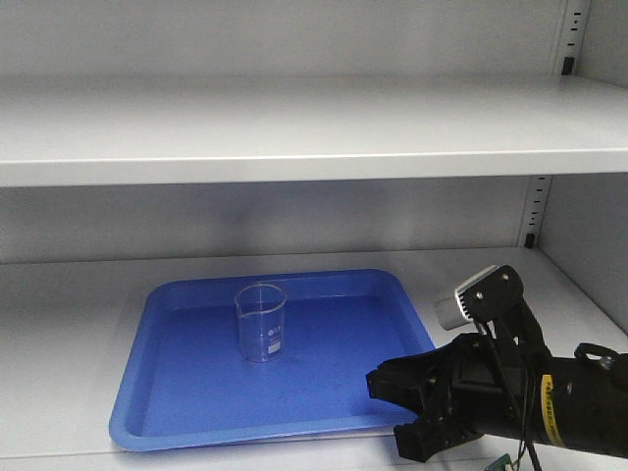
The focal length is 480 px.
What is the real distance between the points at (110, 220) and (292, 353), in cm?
37.9
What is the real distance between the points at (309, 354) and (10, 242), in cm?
51.0
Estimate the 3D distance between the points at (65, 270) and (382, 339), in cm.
49.1
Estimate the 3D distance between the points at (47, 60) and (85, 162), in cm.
40.1
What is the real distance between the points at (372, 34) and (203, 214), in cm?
36.1
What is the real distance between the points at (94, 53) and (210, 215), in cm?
27.1
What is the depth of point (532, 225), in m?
0.797
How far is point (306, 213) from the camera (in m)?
0.772
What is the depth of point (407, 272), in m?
0.730
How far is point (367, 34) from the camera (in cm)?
66.2
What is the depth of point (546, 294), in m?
0.684
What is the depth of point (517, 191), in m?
0.782
